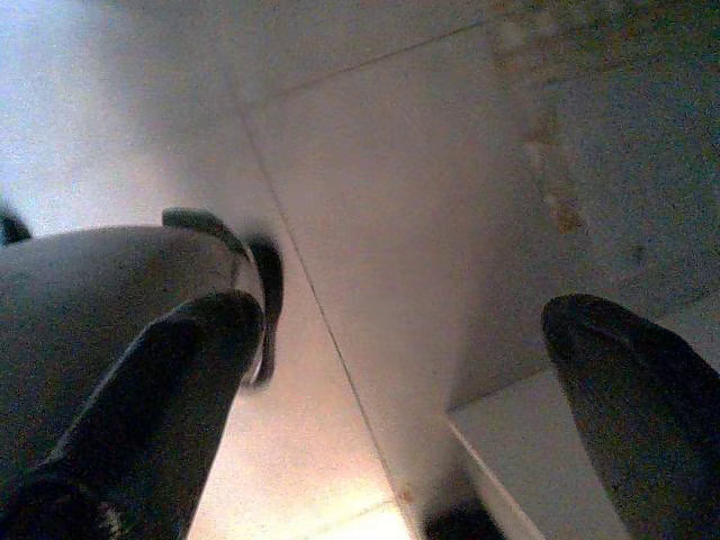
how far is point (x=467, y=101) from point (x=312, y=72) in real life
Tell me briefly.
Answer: About 21.4 cm, straight-line.
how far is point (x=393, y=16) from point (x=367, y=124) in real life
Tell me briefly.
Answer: About 14.7 cm, straight-line.
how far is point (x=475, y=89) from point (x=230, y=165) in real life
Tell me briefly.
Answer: About 34.9 cm, straight-line.
